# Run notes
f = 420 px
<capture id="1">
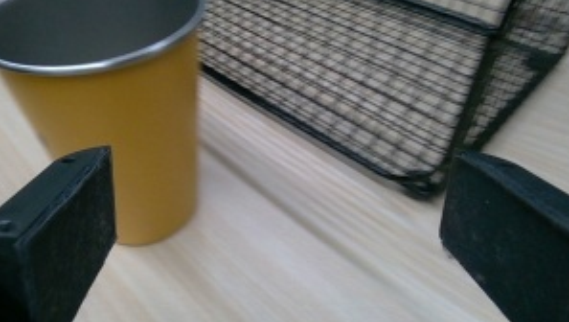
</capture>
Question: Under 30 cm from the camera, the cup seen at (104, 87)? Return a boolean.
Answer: true

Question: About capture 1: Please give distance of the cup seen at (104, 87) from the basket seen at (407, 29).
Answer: Just about 30.6 cm.

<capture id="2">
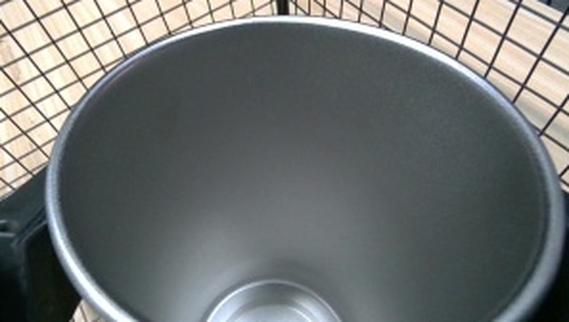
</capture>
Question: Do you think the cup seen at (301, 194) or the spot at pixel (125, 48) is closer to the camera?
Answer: The cup seen at (301, 194) is the nearer one.

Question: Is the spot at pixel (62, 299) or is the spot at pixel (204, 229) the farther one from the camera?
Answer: I think the spot at pixel (204, 229).

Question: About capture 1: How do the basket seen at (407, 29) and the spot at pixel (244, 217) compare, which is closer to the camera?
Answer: Pretty sure it's the spot at pixel (244, 217).

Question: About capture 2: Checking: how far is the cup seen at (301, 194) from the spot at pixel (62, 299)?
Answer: About 7.0 cm apart.

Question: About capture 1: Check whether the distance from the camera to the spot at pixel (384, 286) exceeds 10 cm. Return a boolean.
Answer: true

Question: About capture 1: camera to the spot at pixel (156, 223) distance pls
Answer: Around 19.7 cm.

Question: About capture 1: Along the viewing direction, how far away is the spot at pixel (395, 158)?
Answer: Somewhere near 25.8 cm.

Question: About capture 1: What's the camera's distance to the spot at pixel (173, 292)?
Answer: It's about 19.1 cm away.

